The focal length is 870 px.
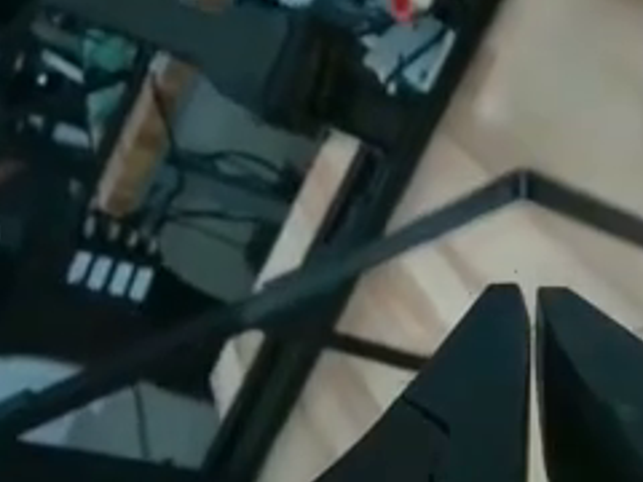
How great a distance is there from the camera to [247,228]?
1.904m

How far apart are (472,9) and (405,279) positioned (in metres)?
0.210

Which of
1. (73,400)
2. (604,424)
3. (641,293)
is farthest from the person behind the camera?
(73,400)

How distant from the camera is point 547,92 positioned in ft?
1.822

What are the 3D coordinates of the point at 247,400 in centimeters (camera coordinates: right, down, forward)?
(-6.0, 13.8, 79.9)

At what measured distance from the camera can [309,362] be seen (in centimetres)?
74.9

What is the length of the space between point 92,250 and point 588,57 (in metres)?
1.514

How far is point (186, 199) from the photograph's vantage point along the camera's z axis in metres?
1.847

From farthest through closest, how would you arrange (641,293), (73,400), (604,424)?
(73,400) > (641,293) > (604,424)

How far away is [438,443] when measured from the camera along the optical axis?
6.8 cm

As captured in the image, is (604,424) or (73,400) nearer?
(604,424)

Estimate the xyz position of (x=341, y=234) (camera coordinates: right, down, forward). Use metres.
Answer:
(0.019, -0.006, 0.727)

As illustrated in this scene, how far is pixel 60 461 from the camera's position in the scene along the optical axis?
0.727 meters

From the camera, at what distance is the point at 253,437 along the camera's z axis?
77.7cm

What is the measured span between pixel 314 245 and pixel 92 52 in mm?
1627

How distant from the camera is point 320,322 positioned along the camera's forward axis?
29.03 inches

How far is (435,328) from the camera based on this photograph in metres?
0.599

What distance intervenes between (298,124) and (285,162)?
1314 millimetres

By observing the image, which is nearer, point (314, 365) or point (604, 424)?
point (604, 424)

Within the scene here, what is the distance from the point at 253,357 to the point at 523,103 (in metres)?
0.401

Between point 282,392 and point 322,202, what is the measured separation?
17.3cm

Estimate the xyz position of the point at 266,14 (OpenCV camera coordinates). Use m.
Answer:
(-0.037, -0.160, 0.619)
